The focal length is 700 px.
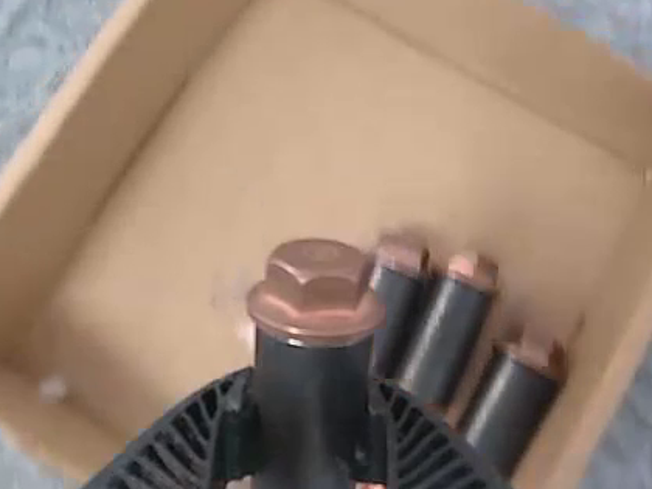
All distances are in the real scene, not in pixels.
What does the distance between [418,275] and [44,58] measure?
16.2 centimetres

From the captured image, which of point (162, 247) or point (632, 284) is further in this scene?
point (162, 247)

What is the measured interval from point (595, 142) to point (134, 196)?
15.3 centimetres

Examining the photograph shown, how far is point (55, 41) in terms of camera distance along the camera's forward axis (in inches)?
10.47

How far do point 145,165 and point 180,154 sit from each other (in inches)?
0.51

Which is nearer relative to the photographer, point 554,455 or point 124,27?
point 554,455

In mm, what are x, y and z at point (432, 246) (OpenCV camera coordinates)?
(34, 0, 224)

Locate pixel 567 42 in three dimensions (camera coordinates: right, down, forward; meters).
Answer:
(0.069, -0.057, 0.200)

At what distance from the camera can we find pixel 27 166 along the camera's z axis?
7.51 inches

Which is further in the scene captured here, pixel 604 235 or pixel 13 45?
pixel 13 45

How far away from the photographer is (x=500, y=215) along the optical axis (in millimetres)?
226

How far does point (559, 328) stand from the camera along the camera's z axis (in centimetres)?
21.2

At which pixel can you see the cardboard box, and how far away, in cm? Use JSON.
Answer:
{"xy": [73, 202], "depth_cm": 21.2}

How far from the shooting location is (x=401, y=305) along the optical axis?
203 mm

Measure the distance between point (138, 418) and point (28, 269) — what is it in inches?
2.16

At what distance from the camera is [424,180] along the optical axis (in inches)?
9.13

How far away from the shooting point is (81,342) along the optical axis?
223mm

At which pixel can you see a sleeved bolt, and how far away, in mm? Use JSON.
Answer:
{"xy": [311, 306], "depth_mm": 106}

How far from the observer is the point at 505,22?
209 mm
